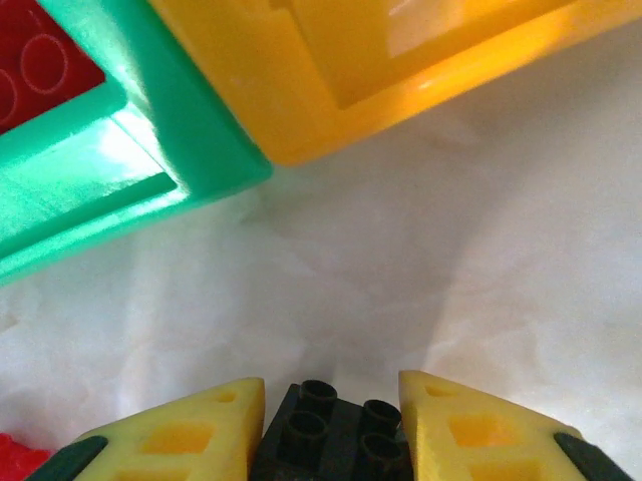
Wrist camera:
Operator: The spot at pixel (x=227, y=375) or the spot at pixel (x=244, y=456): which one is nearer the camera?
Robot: The spot at pixel (x=244, y=456)
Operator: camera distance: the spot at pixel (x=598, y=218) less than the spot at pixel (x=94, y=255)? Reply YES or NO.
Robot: YES
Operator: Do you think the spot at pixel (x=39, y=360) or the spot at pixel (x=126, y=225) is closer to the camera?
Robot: The spot at pixel (x=126, y=225)
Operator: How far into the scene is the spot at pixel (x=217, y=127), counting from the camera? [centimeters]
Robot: 6.5 centimeters
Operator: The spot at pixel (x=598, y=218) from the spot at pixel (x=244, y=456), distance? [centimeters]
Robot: 9.2 centimeters
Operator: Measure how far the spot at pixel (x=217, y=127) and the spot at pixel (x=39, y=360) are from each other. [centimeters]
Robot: 11.6 centimeters
